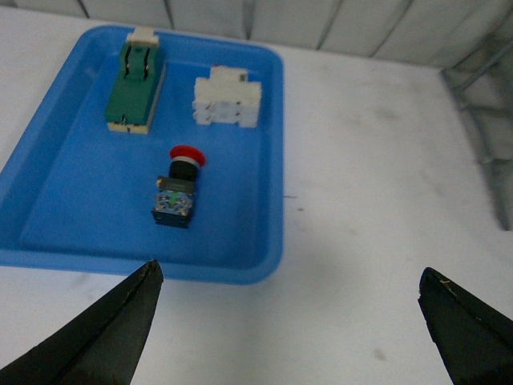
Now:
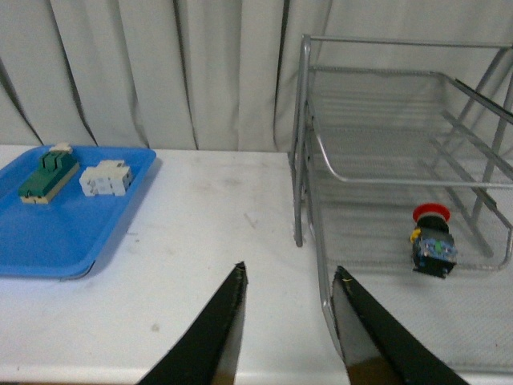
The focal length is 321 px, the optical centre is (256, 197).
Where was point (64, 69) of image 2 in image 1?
out of view
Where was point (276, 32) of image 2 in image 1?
out of view
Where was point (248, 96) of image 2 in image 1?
out of view
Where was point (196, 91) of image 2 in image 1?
out of view
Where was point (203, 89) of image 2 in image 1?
out of view
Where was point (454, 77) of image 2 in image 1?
out of view
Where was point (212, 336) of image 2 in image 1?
on the gripper
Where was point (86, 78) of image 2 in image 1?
out of view
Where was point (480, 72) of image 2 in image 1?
out of view
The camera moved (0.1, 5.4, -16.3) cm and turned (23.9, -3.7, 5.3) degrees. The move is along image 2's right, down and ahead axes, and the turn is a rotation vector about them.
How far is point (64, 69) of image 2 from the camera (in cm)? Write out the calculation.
Same point in image 1: out of view, so can't triangulate
Depth ≈ 57.6 cm
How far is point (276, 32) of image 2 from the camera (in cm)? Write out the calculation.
Same point in image 1: out of view, so can't triangulate
Depth ≈ 52.2 cm
